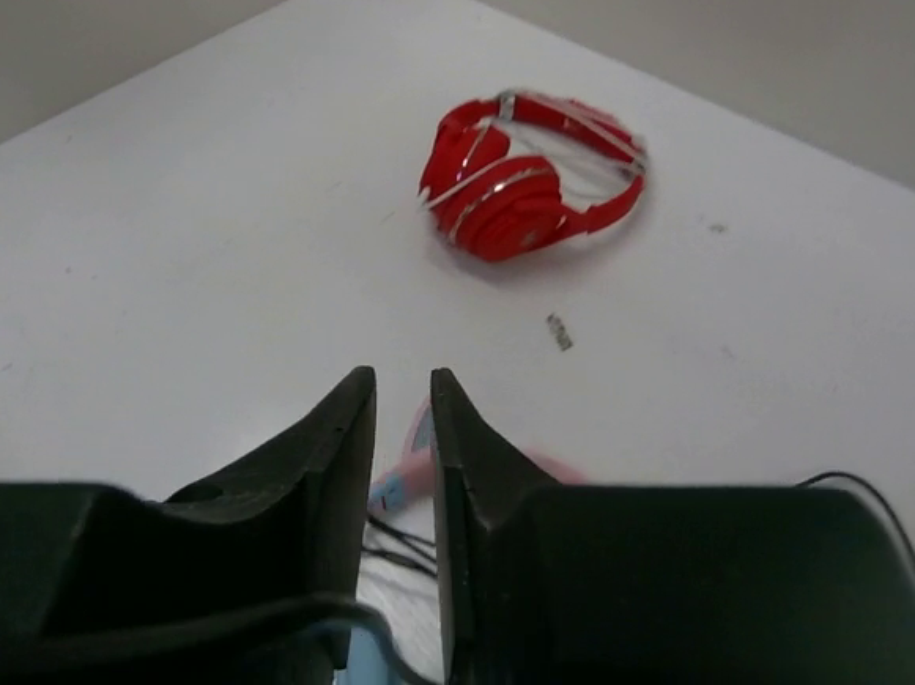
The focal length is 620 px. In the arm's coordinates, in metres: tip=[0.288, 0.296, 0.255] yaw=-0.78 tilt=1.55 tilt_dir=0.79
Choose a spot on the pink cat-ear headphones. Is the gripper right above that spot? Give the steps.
Pink cat-ear headphones: at (408, 481)
Going straight down, the gripper lands at: (450, 614)
Error right in the image ≈ -0.022 m
Error up in the image ≈ 0.067 m
Image right, in the arm's axes = (cos(yaw), sin(yaw)) = (cos(-0.78), sin(-0.78)) = (0.711, -0.703)
Image up, in the arm's axes = (-sin(yaw), cos(yaw)) = (0.703, 0.711)
Move = error right × image right + error up × image up = -0.022 × (0.711, -0.703) + 0.067 × (0.703, 0.711) = (0.031, 0.063) m
Goal = tip + move = (0.288, 0.296) + (0.031, 0.063) = (0.319, 0.359) m
Distance to move = √(0.031² + 0.063²) = 0.070 m
Lined up (within 0.02 m)? 0.070 ≥ 0.02, so no
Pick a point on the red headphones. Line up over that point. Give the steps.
Red headphones: at (496, 205)
Going straight down, the gripper lands at: (450, 614)
Error right in the image ≈ 0.040 m
Error up in the image ≈ 0.241 m
Image right, in the arm's axes = (cos(yaw), sin(yaw)) = (cos(-0.78), sin(-0.78)) = (0.711, -0.703)
Image up, in the arm's axes = (-sin(yaw), cos(yaw)) = (0.703, 0.711)
Move = error right × image right + error up × image up = 0.040 × (0.711, -0.703) + 0.241 × (0.703, 0.711) = (0.198, 0.143) m
Goal = tip + move = (0.288, 0.296) + (0.198, 0.143) = (0.486, 0.439) m
Distance to move = √(0.198² + 0.143²) = 0.244 m
Already lined up (within 0.02 m)? 0.244 ≥ 0.02, so no
